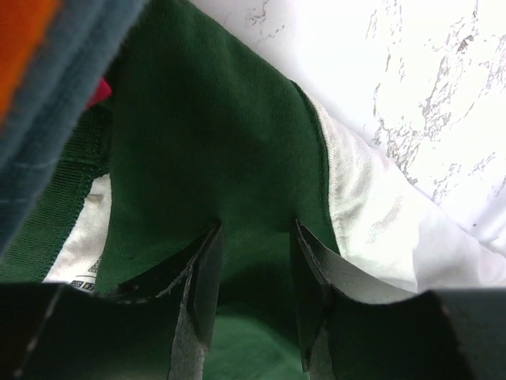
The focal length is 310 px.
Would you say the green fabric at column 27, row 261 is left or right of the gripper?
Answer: Left, judging by the image.
